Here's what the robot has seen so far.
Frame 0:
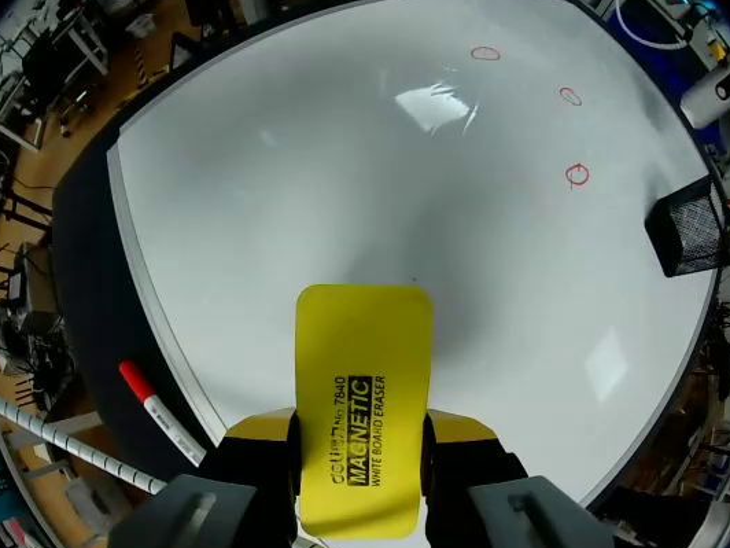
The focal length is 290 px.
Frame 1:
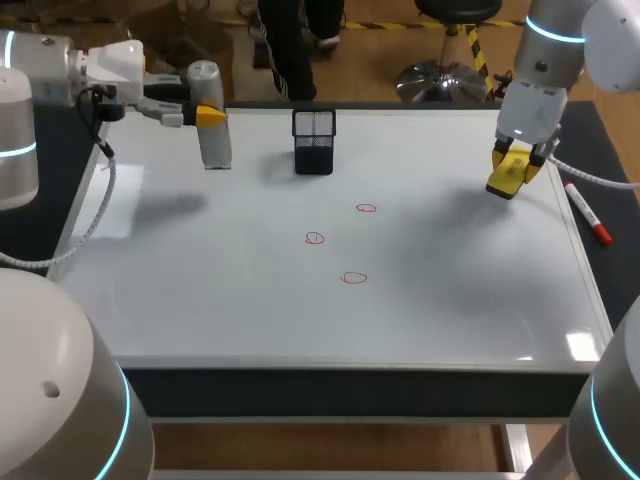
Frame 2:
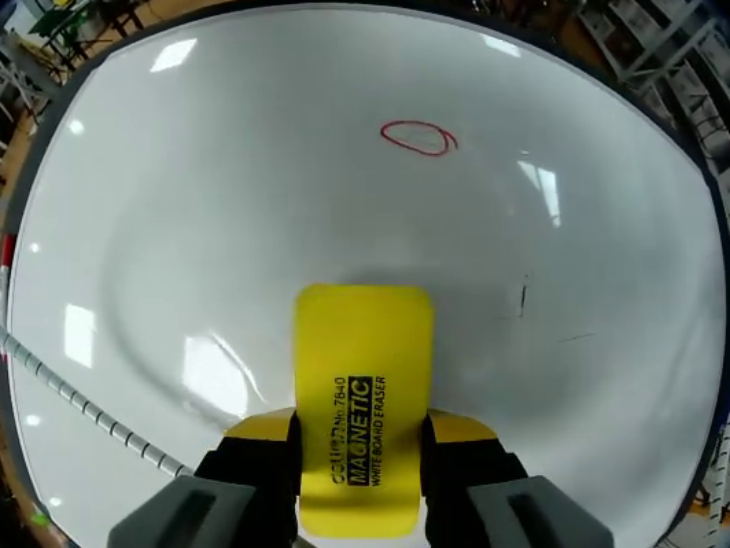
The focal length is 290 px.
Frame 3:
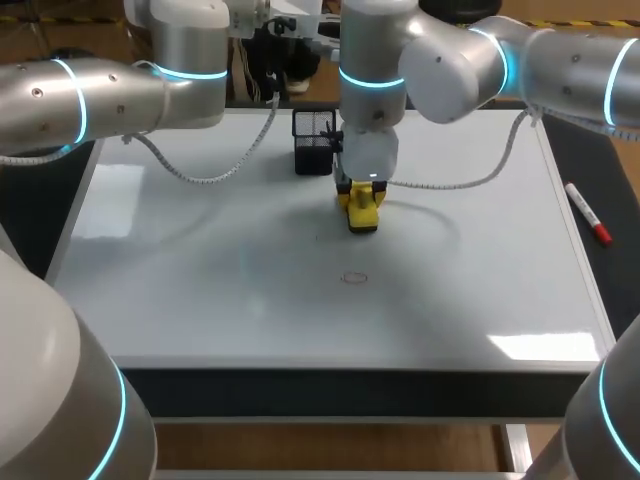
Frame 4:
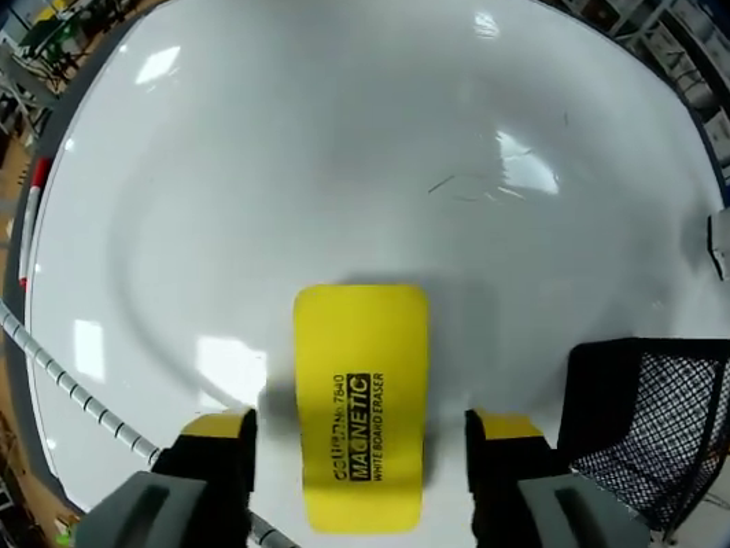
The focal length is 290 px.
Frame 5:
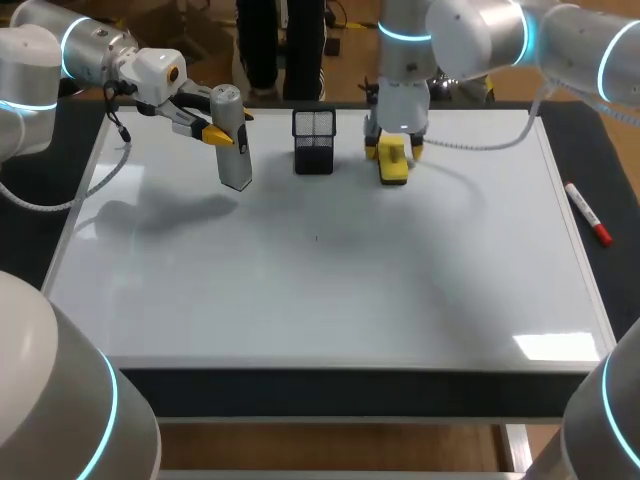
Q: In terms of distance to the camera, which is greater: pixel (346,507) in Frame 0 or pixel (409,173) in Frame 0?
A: pixel (409,173) in Frame 0
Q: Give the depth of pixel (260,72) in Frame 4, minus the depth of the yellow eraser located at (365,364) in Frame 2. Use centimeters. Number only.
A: 6.1
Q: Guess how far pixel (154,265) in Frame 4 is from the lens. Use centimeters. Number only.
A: 13.1
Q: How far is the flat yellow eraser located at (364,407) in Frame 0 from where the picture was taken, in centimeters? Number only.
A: 8.8
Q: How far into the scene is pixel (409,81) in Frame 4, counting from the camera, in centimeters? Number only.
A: 15.0
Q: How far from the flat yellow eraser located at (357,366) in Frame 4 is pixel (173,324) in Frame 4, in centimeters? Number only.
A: 10.1
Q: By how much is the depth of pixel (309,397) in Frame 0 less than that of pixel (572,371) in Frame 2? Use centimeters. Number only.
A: 4.0
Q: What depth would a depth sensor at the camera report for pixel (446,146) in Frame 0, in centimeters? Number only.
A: 19.7
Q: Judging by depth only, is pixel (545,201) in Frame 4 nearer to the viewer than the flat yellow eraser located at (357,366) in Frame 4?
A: No
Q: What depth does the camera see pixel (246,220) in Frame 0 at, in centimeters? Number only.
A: 18.5
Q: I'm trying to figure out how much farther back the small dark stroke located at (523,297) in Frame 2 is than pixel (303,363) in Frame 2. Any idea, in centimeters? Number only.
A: 4.6
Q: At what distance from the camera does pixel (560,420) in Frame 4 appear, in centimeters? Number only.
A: 12.1
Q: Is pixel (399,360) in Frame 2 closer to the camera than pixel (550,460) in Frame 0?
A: Yes
